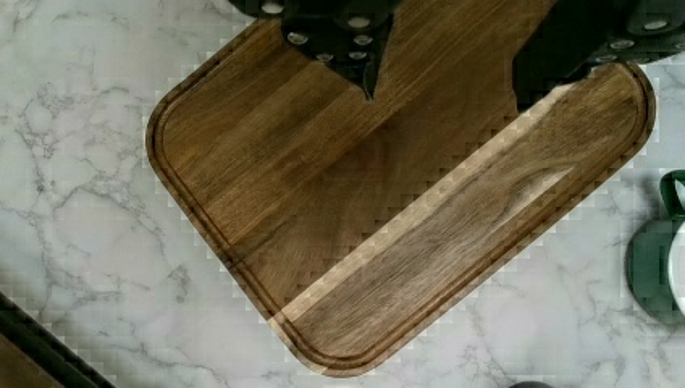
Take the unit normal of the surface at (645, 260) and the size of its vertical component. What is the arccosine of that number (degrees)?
84°
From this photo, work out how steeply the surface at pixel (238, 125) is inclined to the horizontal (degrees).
1°
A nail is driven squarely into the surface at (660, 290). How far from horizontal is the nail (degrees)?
4°
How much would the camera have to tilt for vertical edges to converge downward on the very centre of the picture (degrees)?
7°
